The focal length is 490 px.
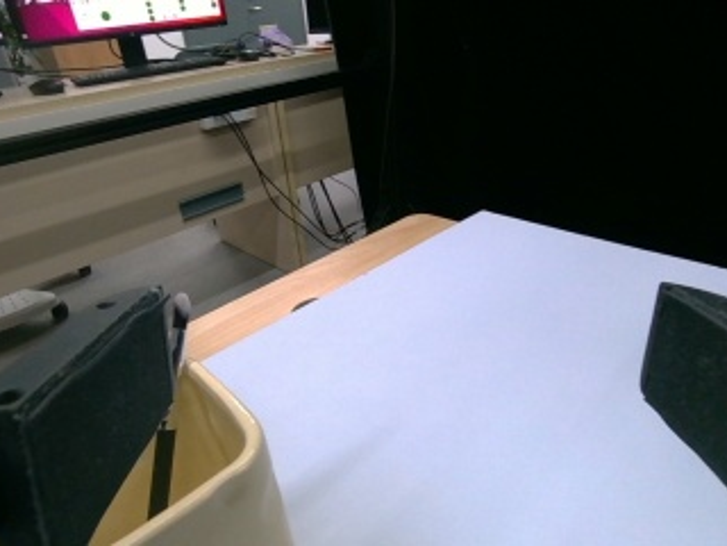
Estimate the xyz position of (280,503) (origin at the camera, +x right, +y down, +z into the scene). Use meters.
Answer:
(-0.030, 0.082, 0.175)

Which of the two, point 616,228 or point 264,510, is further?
point 616,228

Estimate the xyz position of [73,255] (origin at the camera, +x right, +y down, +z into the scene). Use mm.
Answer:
(-760, -45, 1270)

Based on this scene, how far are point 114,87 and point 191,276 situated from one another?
850 mm

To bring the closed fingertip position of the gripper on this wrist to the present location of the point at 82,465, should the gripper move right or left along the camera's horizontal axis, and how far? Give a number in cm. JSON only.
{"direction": "left", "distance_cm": 4.5}

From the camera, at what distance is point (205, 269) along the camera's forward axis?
1932 millimetres

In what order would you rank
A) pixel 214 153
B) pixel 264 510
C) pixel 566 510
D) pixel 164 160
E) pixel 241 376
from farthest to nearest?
1. pixel 214 153
2. pixel 164 160
3. pixel 241 376
4. pixel 566 510
5. pixel 264 510

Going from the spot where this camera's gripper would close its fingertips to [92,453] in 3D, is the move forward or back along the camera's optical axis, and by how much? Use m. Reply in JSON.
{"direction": "back", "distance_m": 0.047}

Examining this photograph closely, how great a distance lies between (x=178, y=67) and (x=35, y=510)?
1.59 meters

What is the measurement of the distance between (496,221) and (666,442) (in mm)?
328

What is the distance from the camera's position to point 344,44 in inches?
51.77

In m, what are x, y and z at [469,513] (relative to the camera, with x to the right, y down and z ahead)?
(0.054, 0.122, 0.251)

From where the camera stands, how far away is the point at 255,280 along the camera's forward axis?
5.921ft

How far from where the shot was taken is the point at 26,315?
5.069 feet

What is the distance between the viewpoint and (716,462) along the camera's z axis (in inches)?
3.06

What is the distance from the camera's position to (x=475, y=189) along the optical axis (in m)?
1.53

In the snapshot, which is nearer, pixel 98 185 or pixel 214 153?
pixel 98 185

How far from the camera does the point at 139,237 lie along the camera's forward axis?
1.38 m

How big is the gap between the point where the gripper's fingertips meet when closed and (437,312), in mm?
309

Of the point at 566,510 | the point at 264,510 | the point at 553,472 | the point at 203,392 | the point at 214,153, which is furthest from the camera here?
the point at 214,153

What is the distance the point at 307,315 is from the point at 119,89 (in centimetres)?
104.9

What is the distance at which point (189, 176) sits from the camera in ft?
4.64

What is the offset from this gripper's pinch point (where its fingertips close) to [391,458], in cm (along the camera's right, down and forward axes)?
(0.9, 10.0, 17.2)

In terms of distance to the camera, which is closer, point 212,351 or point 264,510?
point 264,510

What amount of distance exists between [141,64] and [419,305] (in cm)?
156.3

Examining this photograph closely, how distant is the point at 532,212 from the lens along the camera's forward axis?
4.634 feet

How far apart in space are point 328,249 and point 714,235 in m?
1.23
